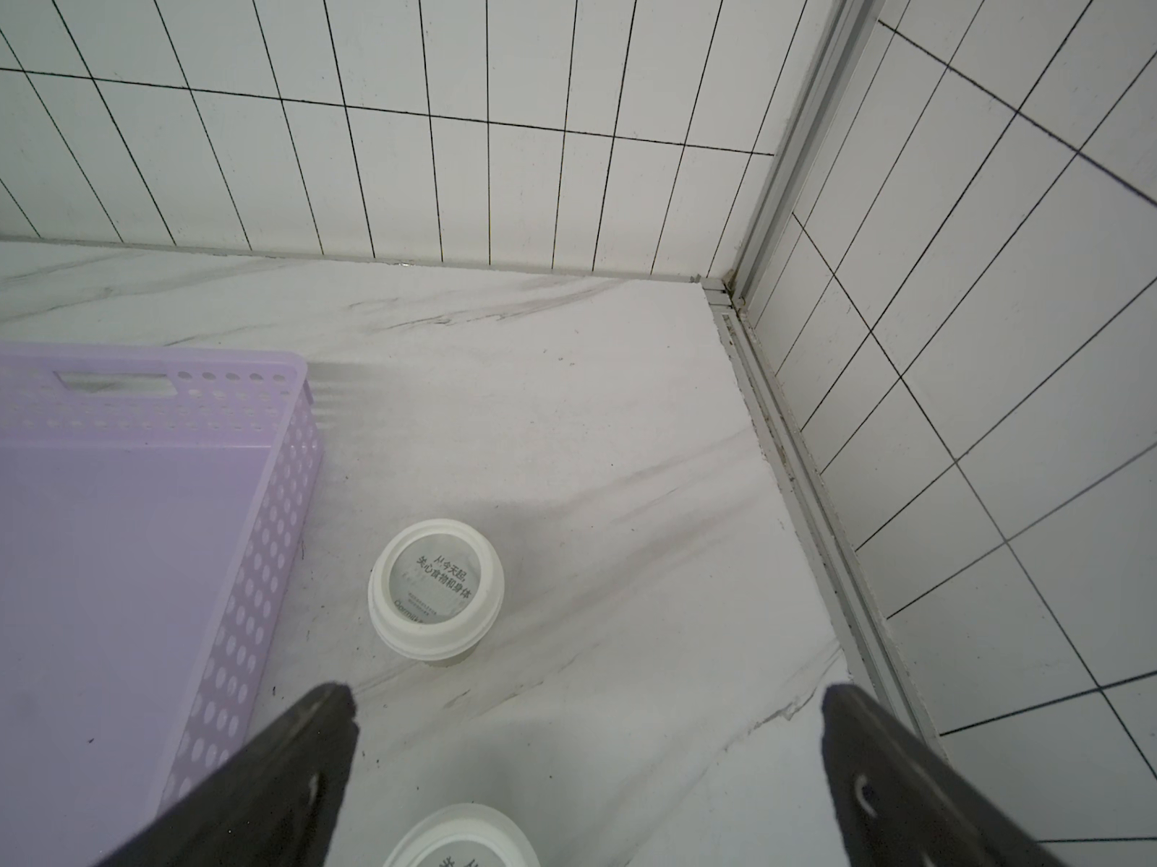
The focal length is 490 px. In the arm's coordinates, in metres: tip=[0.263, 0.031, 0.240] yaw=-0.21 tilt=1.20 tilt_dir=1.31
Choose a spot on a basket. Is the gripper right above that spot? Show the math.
Basket: at (112, 474)
Where the gripper would land: (531, 829)
Error right in the image ≈ -0.316 m
Error up in the image ≈ 0.183 m
Image right, in the arm's axes = (cos(yaw), sin(yaw)) = (cos(-0.21), sin(-0.21)) = (0.978, -0.208)
Image up, in the arm's axes = (-sin(yaw), cos(yaw)) = (0.208, 0.978)
Move = error right × image right + error up × image up = -0.316 × (0.978, -0.208) + 0.183 × (0.208, 0.978) = (-0.271, 0.245) m
Goal = tip + move = (0.263, 0.031) + (-0.271, 0.245) = (-0.008, 0.276) m
Length of the move = √((-0.271)² + 0.245²) = 0.365 m
Lined up (within 0.02 m)? 0.365 ≥ 0.02, so no
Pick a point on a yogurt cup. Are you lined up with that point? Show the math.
Yogurt cup: at (435, 591)
Where the gripper would land: (531, 829)
Error right in the image ≈ -0.064 m
Error up in the image ≈ 0.093 m
Image right, in the arm's axes = (cos(yaw), sin(yaw)) = (cos(-0.21), sin(-0.21)) = (0.978, -0.208)
Image up, in the arm's axes = (-sin(yaw), cos(yaw)) = (0.208, 0.978)
Move = error right × image right + error up × image up = -0.064 × (0.978, -0.208) + 0.093 × (0.208, 0.978) = (-0.043, 0.104) m
Goal = tip + move = (0.263, 0.031) + (-0.043, 0.104) = (0.220, 0.135) m
Length of the move = √((-0.043)² + 0.104²) = 0.113 m
Lined up (within 0.02 m)? 0.113 ≥ 0.02, so no
